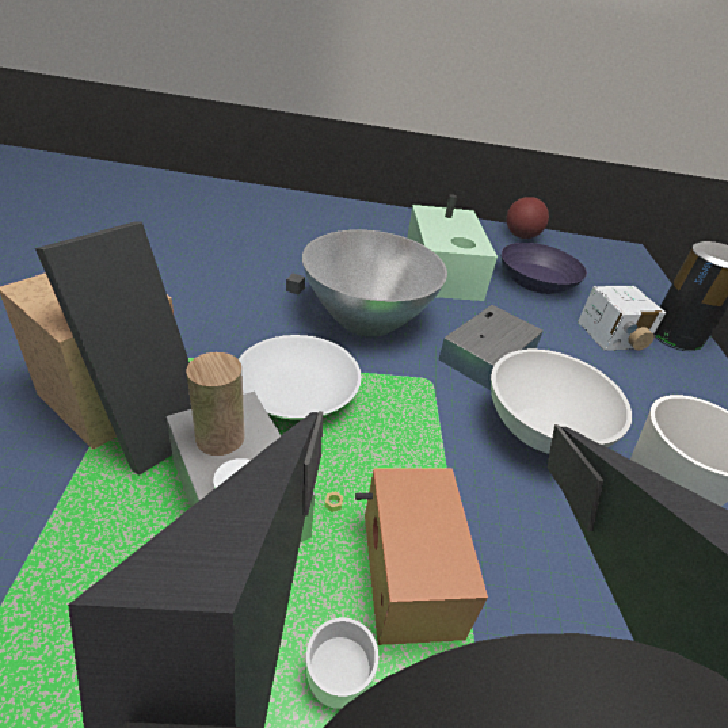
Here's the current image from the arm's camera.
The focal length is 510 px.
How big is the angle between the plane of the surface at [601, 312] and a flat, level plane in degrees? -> 90
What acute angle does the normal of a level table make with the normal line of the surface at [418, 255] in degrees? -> 71
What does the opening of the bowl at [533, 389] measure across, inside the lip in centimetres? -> 12
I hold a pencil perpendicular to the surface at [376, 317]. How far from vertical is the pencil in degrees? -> 62
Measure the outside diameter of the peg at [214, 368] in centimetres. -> 3
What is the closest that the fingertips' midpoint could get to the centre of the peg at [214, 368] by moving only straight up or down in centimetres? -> 18
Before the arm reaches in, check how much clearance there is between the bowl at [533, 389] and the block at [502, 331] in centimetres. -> 1
